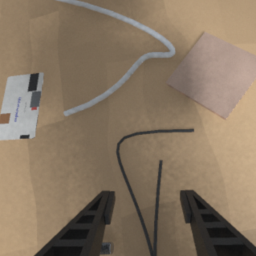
Determine if the end effector, advanced 3 inches along its pointing direction, would still be short of the tile at (216, 75).
yes

The card at (20, 107): still ahead of the fingertips after they advance 10 inches in the direction they face?
no

how far is the tile at (216, 75) off the gripper line vertically in the hand cam
Answer in a sentence.
In the wrist view, the vertical jog that puts the tool tip in line with the tile at (216, 75) is 1.4 inches up.

Is the tile at (216, 75) further left than the gripper is?
no

